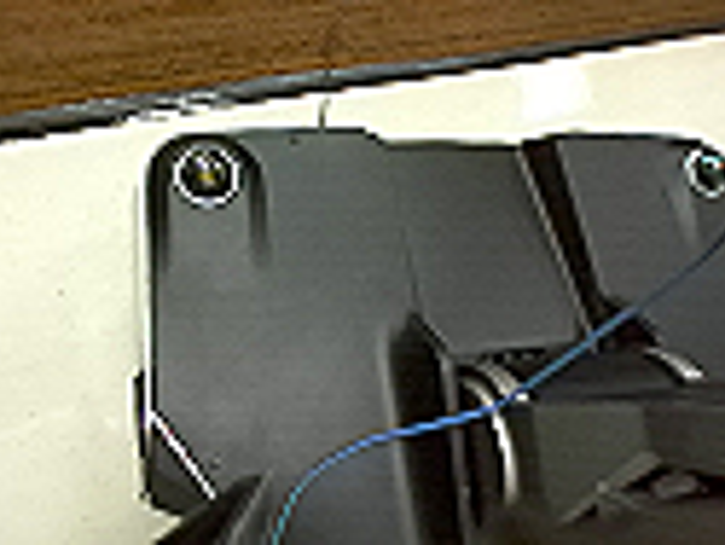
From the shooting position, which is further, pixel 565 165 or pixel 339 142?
pixel 565 165

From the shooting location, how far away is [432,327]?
0.485m

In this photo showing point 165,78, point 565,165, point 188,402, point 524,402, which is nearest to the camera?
point 524,402

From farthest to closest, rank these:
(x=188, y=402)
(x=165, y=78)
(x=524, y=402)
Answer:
(x=165, y=78)
(x=188, y=402)
(x=524, y=402)

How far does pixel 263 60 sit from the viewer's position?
80.5 centimetres

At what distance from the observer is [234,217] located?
44.6 cm

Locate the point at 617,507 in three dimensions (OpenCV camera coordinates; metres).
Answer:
(0.137, 0.126, 0.288)

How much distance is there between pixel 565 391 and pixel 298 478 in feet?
0.658

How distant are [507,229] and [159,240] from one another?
343mm

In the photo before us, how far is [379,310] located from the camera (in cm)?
44.9

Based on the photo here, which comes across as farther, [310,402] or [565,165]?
[565,165]

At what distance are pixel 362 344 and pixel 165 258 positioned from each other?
17.7 cm

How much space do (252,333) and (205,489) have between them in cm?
12.0

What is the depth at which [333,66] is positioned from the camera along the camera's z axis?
2.761 ft

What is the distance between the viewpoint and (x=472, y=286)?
0.514 metres

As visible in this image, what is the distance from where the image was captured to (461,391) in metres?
0.390

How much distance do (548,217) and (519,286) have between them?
0.306ft

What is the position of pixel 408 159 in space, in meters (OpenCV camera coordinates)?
(0.048, -0.120, 0.558)

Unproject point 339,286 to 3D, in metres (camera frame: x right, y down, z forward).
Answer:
(-0.020, 0.012, 0.450)

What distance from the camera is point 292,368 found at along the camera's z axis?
41.9cm

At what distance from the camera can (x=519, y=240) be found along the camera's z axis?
1.814 ft

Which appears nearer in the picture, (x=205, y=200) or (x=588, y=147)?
(x=205, y=200)

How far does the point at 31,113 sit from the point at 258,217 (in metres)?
0.473
